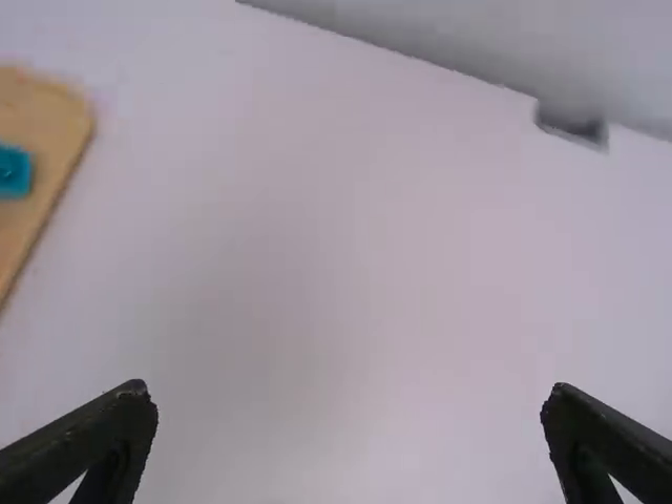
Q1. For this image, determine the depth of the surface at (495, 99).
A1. Approx. 34.2 cm.

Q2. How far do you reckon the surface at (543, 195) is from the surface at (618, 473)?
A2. Approx. 29.2 cm.

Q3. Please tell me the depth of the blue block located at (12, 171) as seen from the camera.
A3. Approx. 27.4 cm.

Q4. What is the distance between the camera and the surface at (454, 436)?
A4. Approx. 27.7 cm.

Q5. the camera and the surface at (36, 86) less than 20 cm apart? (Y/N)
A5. N.

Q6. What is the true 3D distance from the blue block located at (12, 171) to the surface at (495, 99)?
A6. Approx. 36.5 cm.

